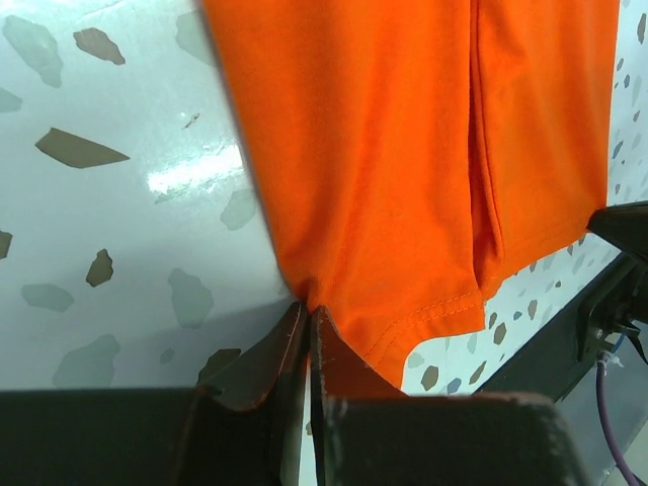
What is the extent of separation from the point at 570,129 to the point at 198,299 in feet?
0.71

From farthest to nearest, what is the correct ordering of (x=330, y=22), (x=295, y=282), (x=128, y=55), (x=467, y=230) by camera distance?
(x=467, y=230) > (x=295, y=282) > (x=330, y=22) > (x=128, y=55)

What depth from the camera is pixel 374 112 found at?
13.9 cm

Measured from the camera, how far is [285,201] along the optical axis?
0.13 m

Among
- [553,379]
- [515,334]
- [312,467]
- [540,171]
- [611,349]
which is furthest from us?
[611,349]

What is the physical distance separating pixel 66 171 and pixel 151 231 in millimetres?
25

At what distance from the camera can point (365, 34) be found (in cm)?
12.6

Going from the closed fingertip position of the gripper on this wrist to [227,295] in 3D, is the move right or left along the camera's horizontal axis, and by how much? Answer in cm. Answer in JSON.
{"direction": "left", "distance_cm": 2.6}

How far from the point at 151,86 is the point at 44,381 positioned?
84 millimetres

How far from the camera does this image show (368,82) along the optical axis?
0.435 ft

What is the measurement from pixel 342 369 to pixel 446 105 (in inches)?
4.75

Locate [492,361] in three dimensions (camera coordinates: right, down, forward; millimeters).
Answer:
(113, 81, 275)

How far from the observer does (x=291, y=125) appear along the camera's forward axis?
0.402ft

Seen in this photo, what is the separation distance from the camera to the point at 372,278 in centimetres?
16.7

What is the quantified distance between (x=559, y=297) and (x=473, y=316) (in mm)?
159

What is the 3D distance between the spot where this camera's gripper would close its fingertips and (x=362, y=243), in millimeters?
33

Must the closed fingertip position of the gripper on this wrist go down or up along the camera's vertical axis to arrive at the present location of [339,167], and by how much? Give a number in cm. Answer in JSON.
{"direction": "up", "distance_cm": 5.1}

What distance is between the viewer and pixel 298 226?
0.14 metres

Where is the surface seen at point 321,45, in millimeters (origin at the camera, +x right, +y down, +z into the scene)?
(-3, -61, 118)

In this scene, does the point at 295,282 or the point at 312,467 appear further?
the point at 295,282

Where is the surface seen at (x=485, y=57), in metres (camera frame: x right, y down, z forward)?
(0.064, -0.078, 0.161)

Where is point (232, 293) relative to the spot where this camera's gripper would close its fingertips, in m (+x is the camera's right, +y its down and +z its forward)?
(-0.025, -0.009, -0.016)

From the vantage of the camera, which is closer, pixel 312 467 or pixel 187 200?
pixel 312 467

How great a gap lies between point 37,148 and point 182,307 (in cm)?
5.7

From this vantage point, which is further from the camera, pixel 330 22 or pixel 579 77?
pixel 579 77

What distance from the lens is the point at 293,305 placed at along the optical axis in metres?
0.14

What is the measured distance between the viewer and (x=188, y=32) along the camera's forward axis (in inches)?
3.93
